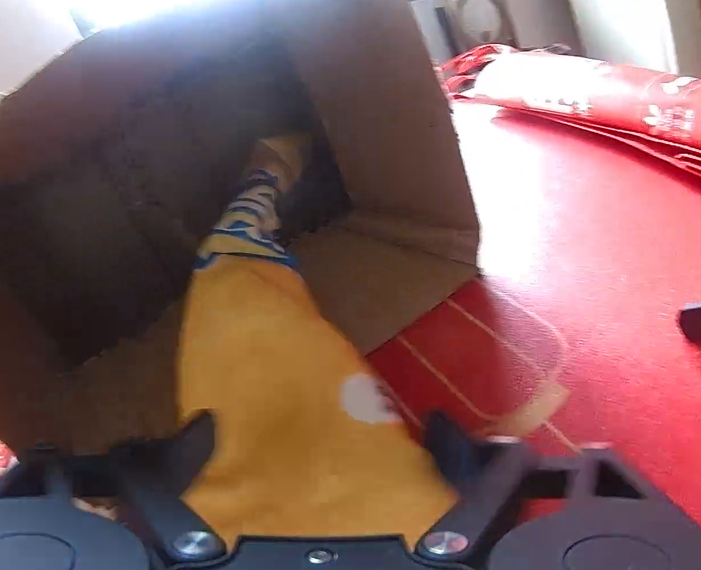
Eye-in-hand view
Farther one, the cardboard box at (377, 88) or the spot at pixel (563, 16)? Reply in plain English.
For the cardboard box at (377, 88) versus the spot at pixel (563, 16), the deeper object is the spot at pixel (563, 16).

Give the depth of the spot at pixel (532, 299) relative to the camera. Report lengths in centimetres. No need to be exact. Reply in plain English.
From the lens, the spot at pixel (532, 299) is about 23 centimetres away.

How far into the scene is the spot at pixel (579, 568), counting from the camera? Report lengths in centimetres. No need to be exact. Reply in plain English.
The spot at pixel (579, 568) lies at roughly 5 centimetres from the camera.

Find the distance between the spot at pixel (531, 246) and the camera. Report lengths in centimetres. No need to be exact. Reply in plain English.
The range from the camera to the spot at pixel (531, 246) is 27 centimetres.

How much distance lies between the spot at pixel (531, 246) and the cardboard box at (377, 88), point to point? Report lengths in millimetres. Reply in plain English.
The vector from the spot at pixel (531, 246) to the cardboard box at (377, 88) has a length of 142 millimetres.

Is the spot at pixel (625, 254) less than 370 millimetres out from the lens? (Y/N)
Y

